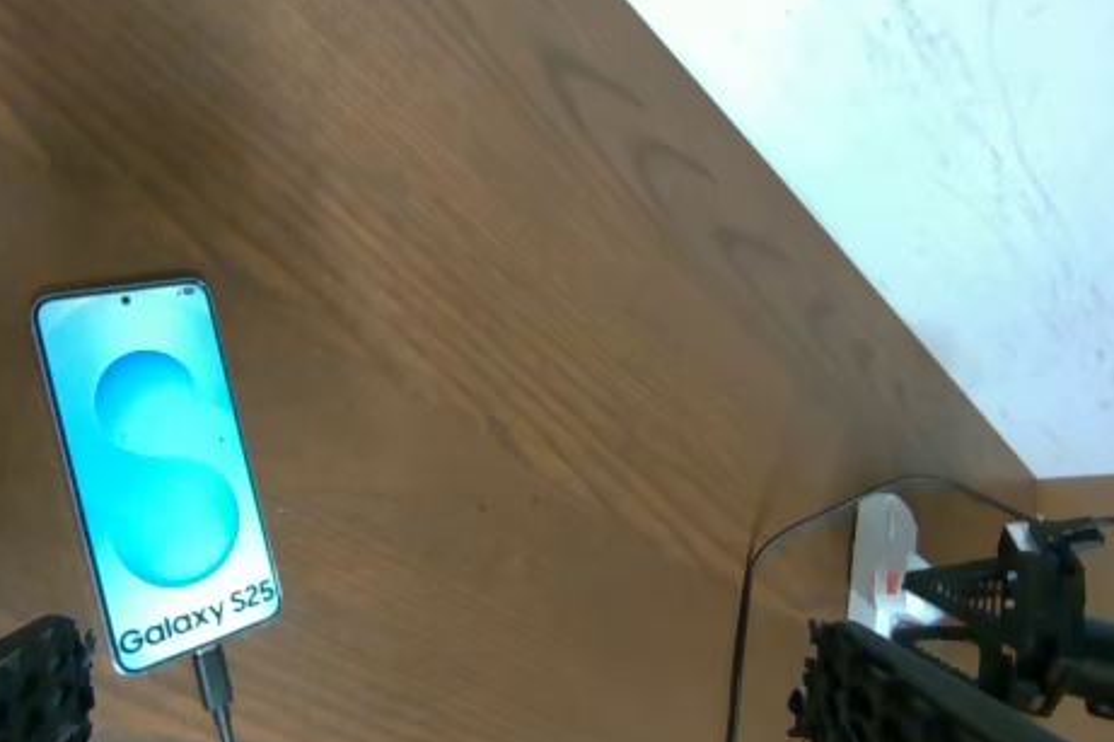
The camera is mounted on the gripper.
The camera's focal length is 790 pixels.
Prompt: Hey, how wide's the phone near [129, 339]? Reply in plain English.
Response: A gripper closing on the phone near [129, 339] needs an opening of about 2.6 inches.

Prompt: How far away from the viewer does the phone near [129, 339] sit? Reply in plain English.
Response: The phone near [129, 339] sits 12.1 inches from the camera.

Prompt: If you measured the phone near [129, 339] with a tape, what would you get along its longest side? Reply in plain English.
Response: Measured along its longest side, the phone near [129, 339] is about 5.7 inches.

